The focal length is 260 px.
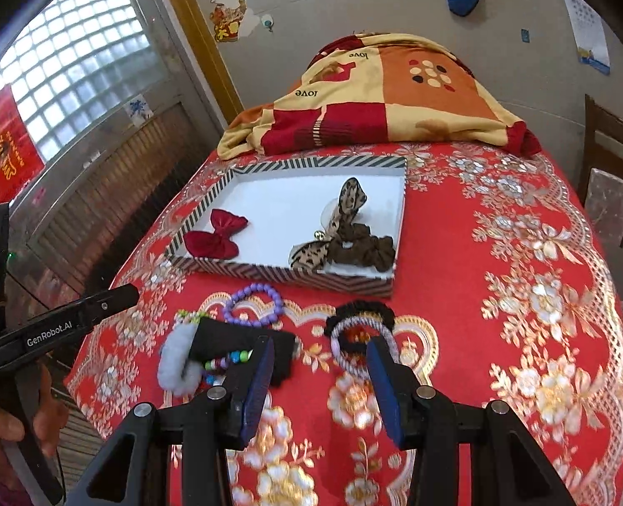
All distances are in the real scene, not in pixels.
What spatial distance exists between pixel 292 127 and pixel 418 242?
0.384 m

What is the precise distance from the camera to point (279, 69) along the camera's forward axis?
0.732 m

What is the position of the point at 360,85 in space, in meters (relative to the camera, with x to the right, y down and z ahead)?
(0.109, -0.389, 0.491)

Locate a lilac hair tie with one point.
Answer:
[362,329]

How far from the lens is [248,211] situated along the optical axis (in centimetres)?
41.4

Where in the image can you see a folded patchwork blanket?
(389, 96)

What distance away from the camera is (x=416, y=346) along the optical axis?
20.7 cm

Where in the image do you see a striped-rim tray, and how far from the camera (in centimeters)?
(347, 284), 24.6 centimeters

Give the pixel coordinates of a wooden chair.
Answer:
[613,158]

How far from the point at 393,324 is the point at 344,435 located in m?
0.109

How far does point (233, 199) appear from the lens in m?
0.456

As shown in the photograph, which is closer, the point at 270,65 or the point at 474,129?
the point at 474,129

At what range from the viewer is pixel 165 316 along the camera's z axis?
31.5 cm

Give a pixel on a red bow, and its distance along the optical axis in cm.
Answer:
(216, 235), 35.7 cm

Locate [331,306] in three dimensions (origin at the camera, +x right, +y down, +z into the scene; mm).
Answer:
(21, 55, 259)

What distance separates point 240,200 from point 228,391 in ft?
1.349

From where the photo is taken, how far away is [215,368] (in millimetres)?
225

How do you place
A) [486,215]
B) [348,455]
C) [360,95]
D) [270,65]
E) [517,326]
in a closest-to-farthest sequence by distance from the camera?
[348,455] → [517,326] → [486,215] → [360,95] → [270,65]

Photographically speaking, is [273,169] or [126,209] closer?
[273,169]

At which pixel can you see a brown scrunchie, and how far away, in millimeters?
(364, 250), 271 millimeters

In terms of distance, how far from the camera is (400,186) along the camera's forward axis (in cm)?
35.7

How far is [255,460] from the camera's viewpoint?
6.69 inches

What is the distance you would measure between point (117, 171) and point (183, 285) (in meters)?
0.442
